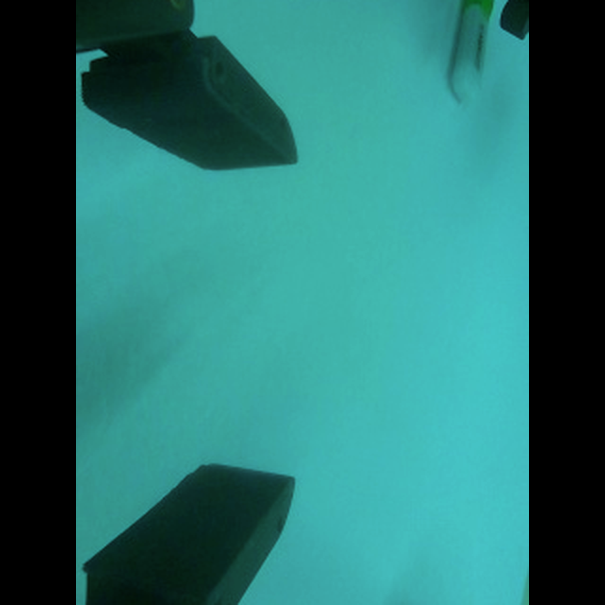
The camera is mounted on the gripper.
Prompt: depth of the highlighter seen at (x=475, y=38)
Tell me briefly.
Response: Close to 29.4 cm.

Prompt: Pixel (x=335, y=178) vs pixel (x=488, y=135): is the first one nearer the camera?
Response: Yes

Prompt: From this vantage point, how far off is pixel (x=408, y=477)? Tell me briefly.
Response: Roughly 23.9 cm from the viewpoint.

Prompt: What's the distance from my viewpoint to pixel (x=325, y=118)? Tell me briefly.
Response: 20.5 cm from the camera.

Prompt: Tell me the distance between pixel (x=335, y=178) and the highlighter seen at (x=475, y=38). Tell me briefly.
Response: 19.5 cm or so.

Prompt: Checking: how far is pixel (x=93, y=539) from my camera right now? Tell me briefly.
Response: 13.0 cm.

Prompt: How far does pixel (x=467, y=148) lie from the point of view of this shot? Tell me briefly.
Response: Looks like 30.7 cm.

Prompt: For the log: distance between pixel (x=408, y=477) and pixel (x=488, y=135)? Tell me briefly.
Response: Somewhere around 27.1 cm.

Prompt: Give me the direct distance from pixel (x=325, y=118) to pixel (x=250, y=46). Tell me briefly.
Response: About 5.0 cm apart.

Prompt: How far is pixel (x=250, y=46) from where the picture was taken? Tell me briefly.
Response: 17.5 cm or so.

